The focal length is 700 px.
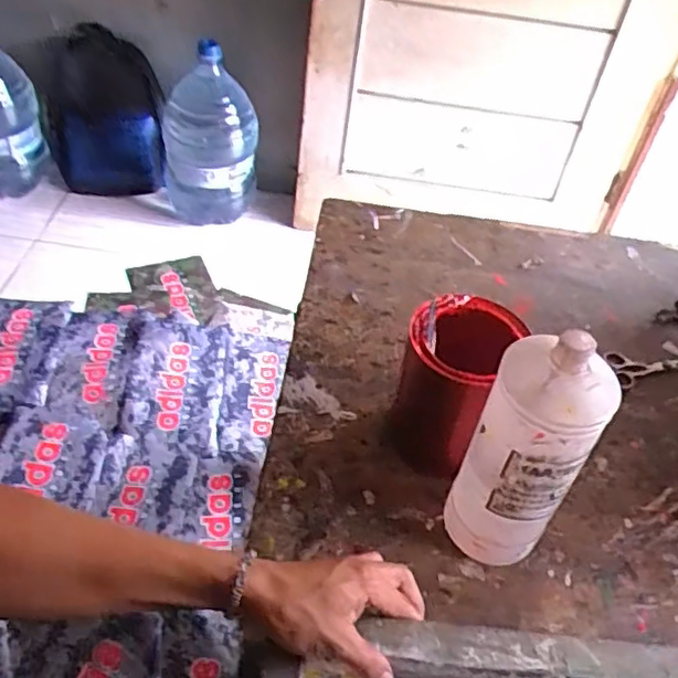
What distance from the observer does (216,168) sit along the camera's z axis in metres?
1.72

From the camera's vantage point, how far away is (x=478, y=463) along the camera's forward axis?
1.760ft

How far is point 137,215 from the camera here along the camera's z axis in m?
1.88

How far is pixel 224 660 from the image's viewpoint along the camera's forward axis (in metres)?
1.06

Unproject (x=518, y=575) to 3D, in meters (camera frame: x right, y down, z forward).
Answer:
(0.155, 0.204, 0.600)

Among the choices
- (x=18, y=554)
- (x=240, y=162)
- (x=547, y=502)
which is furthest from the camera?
(x=240, y=162)

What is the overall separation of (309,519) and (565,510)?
23.7 cm

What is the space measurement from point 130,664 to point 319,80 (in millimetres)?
1329

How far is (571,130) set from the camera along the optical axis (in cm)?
172.8

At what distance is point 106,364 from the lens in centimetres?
145.4

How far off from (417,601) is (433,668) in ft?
0.17

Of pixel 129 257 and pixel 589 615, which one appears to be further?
pixel 129 257

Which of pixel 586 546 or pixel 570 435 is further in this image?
pixel 586 546

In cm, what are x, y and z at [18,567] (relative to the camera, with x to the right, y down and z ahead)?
(-19.3, 13.7, 41.9)

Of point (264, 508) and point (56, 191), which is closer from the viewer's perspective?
point (264, 508)

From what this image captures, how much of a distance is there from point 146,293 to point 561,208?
111.5 cm

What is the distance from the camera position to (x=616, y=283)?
90.8cm

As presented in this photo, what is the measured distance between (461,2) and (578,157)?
0.53 meters

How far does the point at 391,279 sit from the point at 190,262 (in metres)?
1.00

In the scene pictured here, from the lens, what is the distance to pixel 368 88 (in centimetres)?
165.1

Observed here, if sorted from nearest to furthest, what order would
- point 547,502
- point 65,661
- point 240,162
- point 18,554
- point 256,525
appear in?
1. point 18,554
2. point 547,502
3. point 256,525
4. point 65,661
5. point 240,162

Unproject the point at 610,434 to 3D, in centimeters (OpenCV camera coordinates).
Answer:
(27.8, 9.8, 71.4)

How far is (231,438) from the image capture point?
140.1cm
